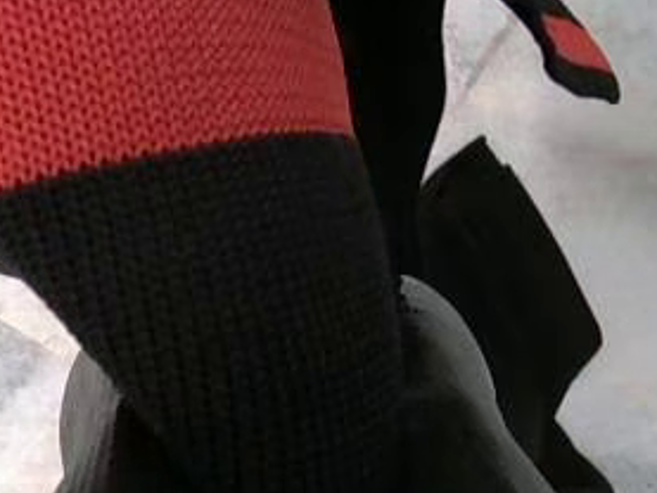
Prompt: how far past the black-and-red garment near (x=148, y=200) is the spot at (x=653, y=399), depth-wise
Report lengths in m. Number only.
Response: 0.587

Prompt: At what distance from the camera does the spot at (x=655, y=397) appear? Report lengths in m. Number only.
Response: 0.643

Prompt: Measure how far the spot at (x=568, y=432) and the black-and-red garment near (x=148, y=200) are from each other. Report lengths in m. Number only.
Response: 0.624

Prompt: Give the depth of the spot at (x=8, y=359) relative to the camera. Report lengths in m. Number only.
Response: 0.671

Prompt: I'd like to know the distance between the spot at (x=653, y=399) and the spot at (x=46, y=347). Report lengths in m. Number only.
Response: 0.410

